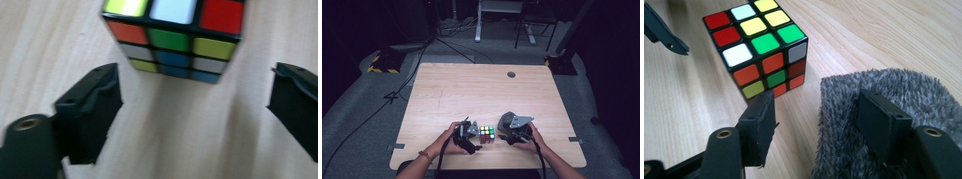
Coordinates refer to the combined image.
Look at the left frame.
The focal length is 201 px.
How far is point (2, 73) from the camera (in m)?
0.13
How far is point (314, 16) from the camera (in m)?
0.14
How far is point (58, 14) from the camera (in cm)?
14.5
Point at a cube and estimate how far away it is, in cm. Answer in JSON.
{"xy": [176, 19], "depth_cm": 7.1}
